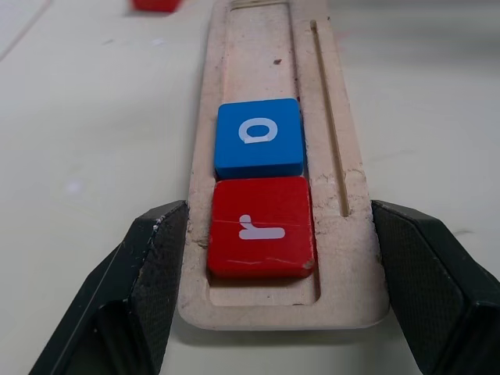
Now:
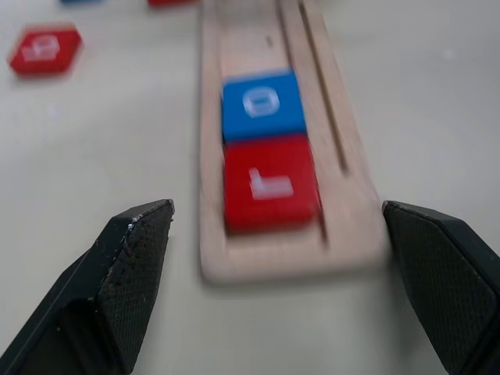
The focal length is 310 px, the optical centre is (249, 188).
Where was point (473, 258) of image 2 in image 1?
on the gripper
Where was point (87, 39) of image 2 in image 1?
out of view
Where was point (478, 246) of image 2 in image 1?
on the gripper
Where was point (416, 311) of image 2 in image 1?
on the gripper
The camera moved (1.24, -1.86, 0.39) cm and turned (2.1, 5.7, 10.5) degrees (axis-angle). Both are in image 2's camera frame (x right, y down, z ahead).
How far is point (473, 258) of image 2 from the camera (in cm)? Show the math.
Match in image 1: it moves with the camera, so can't triangulate
Depth by eye: about 6.3 cm
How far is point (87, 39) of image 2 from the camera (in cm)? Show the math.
Match in image 1: out of view, so can't triangulate
Depth by eye: about 16.2 cm
